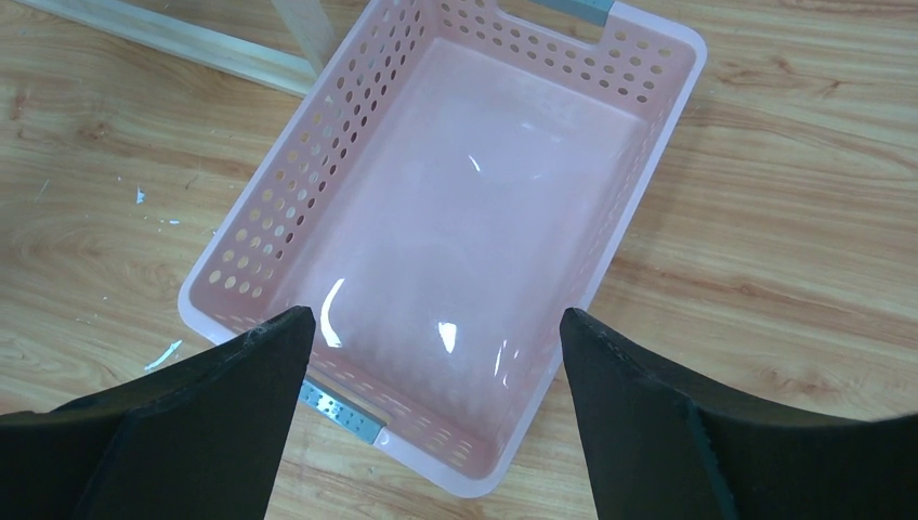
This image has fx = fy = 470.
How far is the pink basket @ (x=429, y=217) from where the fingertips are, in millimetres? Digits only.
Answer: 209
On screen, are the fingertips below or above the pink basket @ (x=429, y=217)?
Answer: below
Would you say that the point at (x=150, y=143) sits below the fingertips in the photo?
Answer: no
